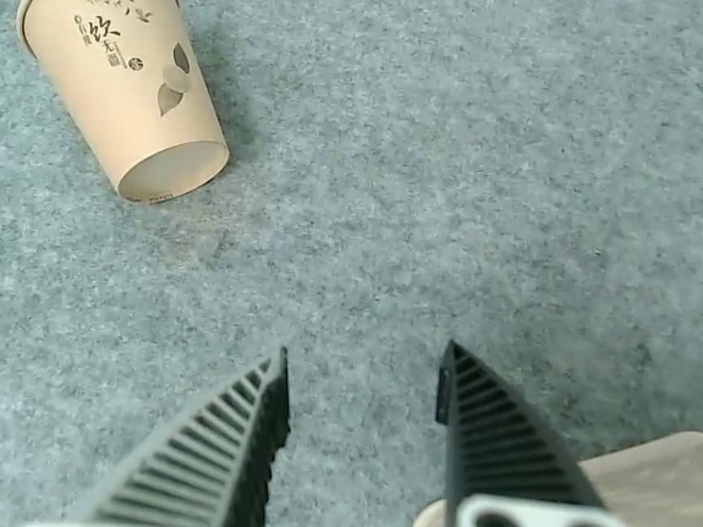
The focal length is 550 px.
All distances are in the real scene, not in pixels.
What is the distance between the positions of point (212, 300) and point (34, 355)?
0.080 metres

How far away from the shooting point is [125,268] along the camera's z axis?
25.0 centimetres

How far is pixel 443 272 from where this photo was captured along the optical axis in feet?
0.883

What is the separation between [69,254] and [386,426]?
16.3 centimetres

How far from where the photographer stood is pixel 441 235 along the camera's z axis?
27.2 cm

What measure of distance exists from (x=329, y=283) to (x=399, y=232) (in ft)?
0.139

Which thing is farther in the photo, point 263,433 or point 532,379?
point 532,379

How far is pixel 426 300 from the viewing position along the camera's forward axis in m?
0.264

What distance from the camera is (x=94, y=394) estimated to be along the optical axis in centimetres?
24.1

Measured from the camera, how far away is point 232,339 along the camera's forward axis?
24.8 cm

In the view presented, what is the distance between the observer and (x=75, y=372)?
0.242 meters

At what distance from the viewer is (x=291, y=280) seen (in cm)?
25.7

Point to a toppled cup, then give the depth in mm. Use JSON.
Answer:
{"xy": [126, 81], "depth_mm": 232}

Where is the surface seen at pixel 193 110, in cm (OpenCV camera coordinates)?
(-7.0, -6.8, 24.5)

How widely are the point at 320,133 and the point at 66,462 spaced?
7.36 inches

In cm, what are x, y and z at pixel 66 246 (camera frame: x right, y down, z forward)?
(-12.9, -0.8, 25.0)
